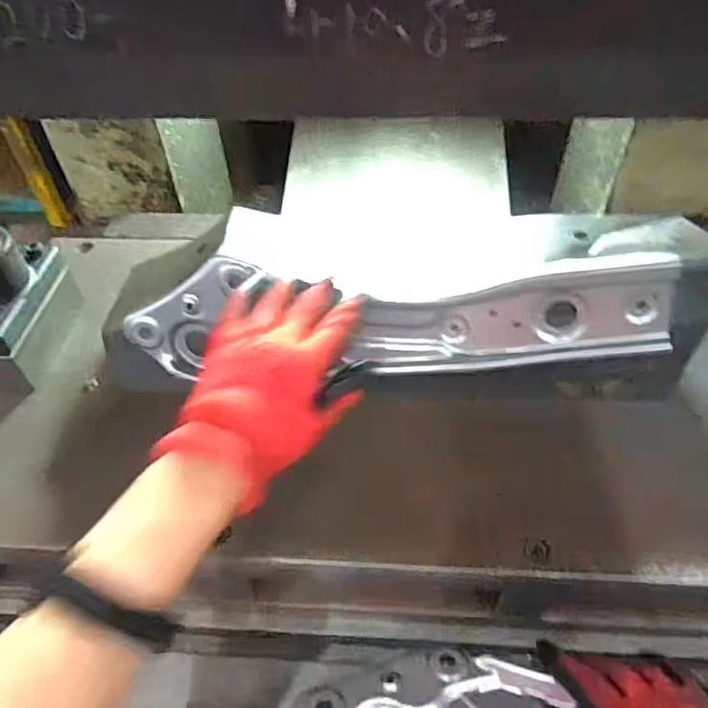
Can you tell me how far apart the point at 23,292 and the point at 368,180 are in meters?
0.68

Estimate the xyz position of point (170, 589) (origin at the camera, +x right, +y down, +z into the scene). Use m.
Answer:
(-0.094, 0.120, 0.290)

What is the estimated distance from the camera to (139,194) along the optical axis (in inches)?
36.10

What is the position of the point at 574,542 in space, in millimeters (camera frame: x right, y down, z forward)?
(185, 158, 477)

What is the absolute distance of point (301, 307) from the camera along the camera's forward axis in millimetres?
375

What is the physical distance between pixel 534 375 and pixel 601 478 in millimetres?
102

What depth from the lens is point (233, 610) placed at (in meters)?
0.49

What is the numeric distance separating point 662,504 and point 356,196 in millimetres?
722

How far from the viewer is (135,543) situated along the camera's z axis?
0.28m

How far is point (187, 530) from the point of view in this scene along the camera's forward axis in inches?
11.59

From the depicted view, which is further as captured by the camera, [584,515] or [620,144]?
[620,144]

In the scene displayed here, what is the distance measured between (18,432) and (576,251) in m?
0.52

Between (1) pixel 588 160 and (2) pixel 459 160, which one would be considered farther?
(2) pixel 459 160

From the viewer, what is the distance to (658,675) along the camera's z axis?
0.38 meters

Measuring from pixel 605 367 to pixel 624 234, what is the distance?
0.370 feet

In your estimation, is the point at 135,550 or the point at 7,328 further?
the point at 7,328

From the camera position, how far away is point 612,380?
19.43 inches

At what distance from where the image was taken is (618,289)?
43.4 centimetres

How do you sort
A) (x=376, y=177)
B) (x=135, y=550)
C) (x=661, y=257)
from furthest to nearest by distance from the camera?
(x=376, y=177), (x=661, y=257), (x=135, y=550)

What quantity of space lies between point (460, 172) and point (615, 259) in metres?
0.74

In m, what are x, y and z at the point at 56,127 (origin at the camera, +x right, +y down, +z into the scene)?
(-0.439, -0.334, 0.839)

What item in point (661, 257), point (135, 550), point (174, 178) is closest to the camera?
point (135, 550)

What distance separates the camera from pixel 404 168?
110.4cm
